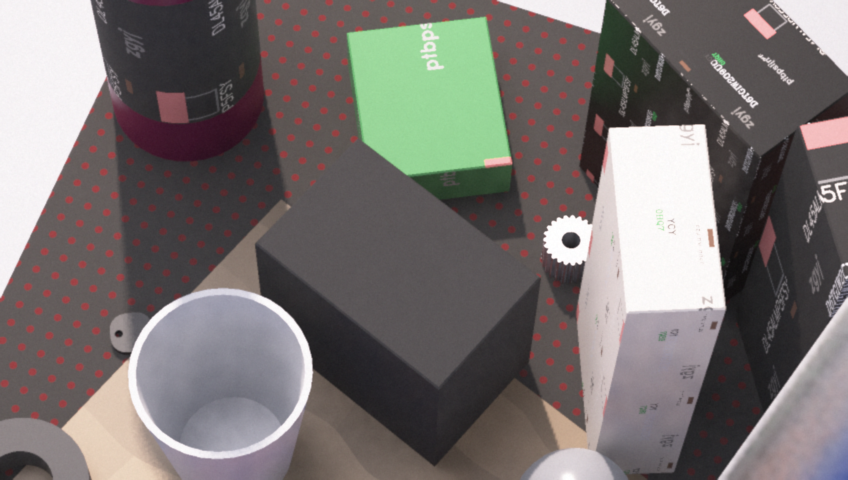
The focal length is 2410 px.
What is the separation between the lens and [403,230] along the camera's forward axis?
107.1cm

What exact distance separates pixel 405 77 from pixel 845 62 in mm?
971

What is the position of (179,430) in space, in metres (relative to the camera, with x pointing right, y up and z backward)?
(-0.114, -0.089, -1.125)

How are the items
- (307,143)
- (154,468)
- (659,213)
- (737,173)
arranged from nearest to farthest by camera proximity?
(659,213)
(737,173)
(154,468)
(307,143)

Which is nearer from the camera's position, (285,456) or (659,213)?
(659,213)

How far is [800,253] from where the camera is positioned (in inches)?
40.16

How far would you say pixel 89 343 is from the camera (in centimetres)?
115.3

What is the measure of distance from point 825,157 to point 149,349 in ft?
1.001

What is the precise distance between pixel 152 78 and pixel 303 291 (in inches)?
5.20

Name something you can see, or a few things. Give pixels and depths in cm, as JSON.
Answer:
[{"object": "gear", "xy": [566, 249], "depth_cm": 115.3}]

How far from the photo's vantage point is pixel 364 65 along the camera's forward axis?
118.5 centimetres

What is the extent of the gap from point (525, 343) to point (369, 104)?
14.7cm

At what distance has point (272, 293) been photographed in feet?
3.623

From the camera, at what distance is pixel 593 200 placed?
118.9cm

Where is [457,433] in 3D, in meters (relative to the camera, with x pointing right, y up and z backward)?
(0.016, -0.090, -1.123)

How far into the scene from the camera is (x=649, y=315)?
95.8 centimetres

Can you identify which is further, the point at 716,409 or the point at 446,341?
the point at 716,409

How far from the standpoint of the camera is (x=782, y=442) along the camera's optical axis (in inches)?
31.45
